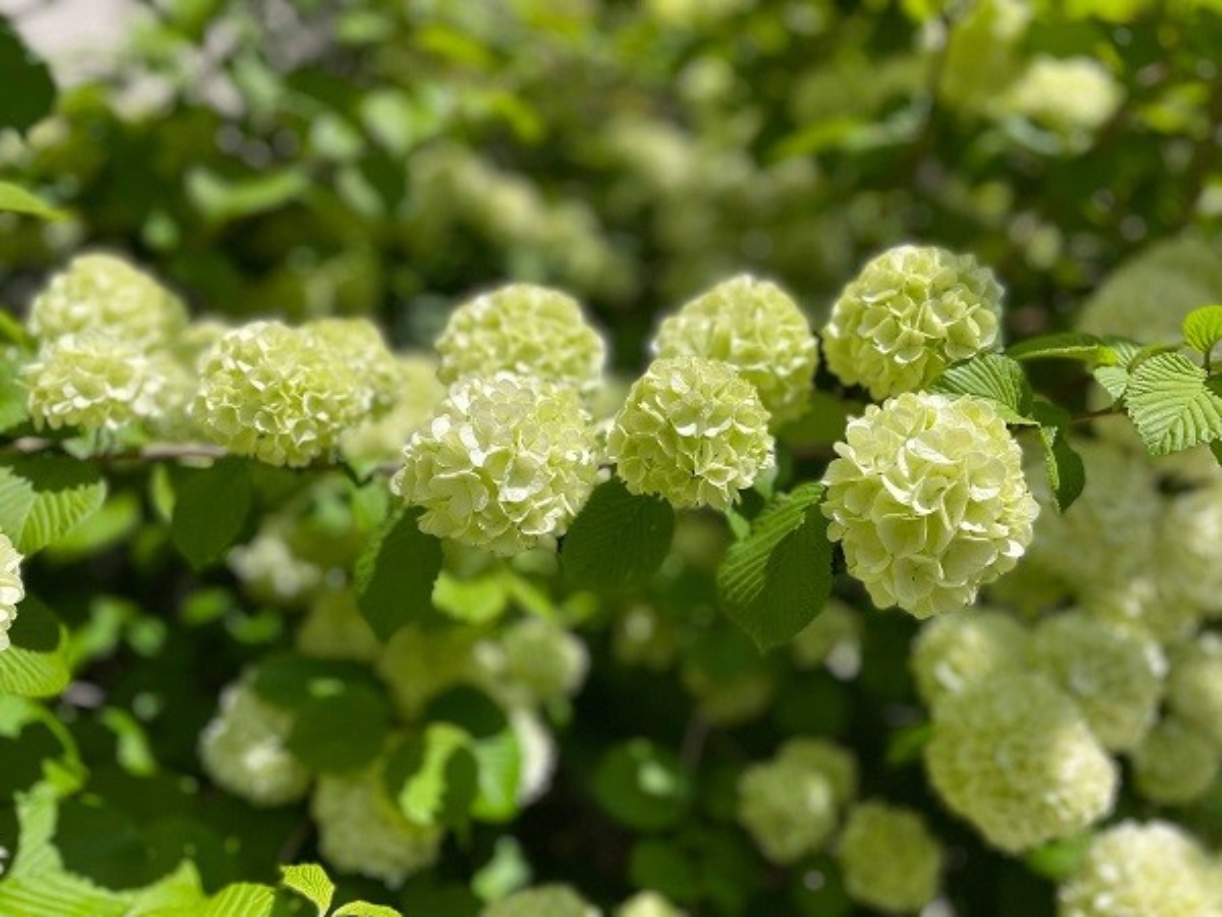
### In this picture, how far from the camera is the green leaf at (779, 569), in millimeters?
601 millimetres

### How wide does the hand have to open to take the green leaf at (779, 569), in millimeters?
34 millimetres

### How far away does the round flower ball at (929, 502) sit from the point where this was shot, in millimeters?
562 millimetres

